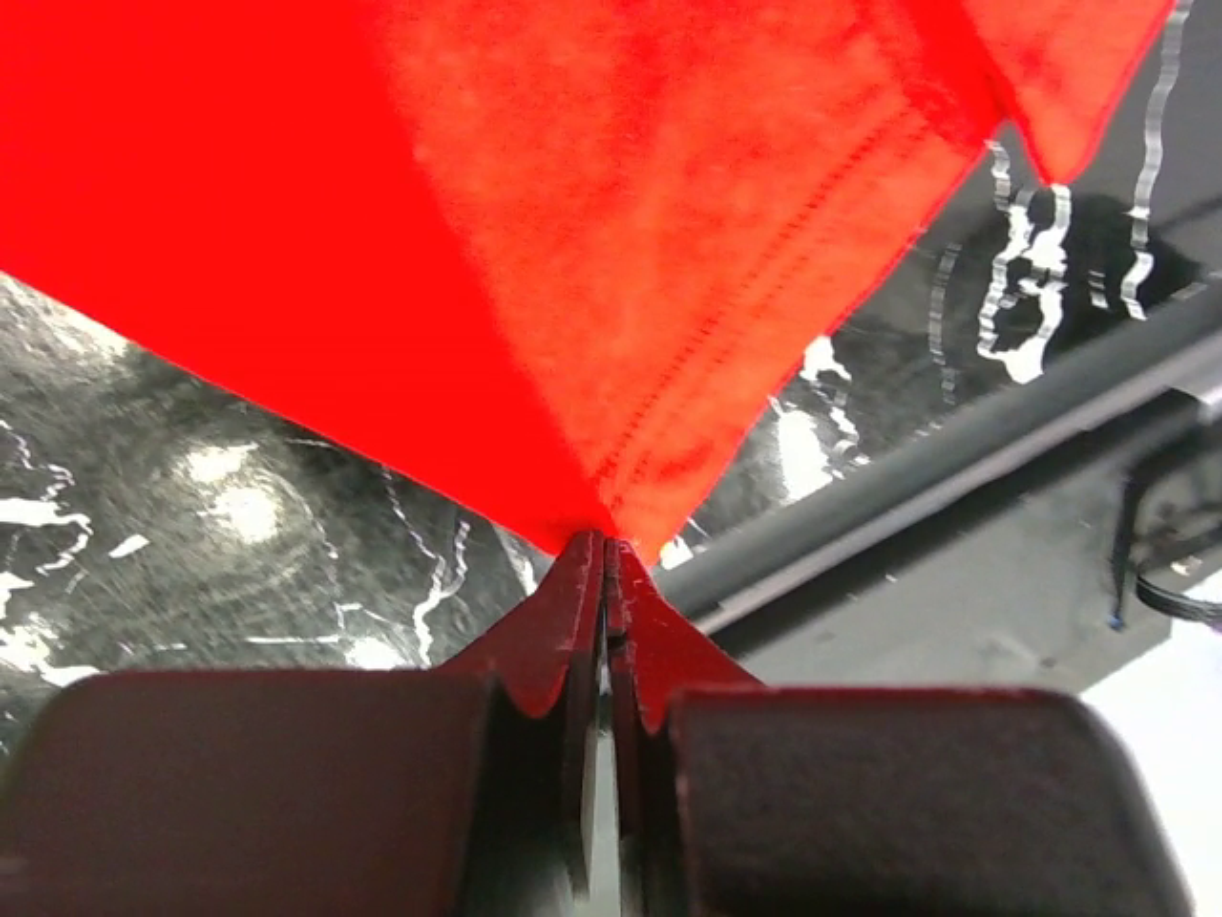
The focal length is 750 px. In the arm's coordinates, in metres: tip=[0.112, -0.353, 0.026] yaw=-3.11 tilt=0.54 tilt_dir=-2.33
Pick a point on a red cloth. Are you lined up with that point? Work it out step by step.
Red cloth: pixel (520, 247)
Spot straight below the gripper: (602, 558)
Error right in the image ~ -0.011 m
Error up in the image ~ 0.061 m
Image right, in the arm's axes = (cos(yaw), sin(yaw)) = (cos(-3.11), sin(-3.11)) = (-1.000, -0.032)
Image up, in the arm's axes = (-sin(yaw), cos(yaw)) = (0.032, -1.000)
Move = error right * image right + error up * image up = -0.011 * (-1.000, -0.032) + 0.061 * (0.032, -1.000) = (0.013, -0.061) m
New position = tip + move = (0.112, -0.353) + (0.013, -0.061) = (0.125, -0.414) m
Distance to move = sqrt(0.013**2 + (-0.061)**2) = 0.062 m
Lined up (within 0.02 m)? 0.062 >= 0.02, so no
